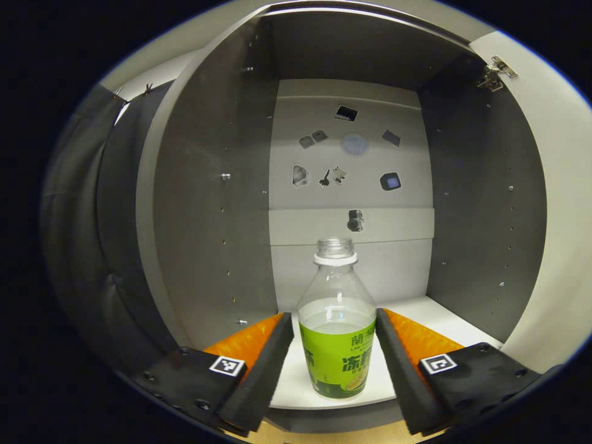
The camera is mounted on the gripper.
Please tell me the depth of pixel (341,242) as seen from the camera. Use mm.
128 millimetres
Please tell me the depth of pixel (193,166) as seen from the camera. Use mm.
125 millimetres
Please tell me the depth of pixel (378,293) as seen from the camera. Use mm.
369 millimetres
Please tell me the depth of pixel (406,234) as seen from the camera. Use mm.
356 millimetres
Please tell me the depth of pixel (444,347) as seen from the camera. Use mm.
59 millimetres
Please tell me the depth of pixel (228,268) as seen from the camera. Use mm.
185 millimetres
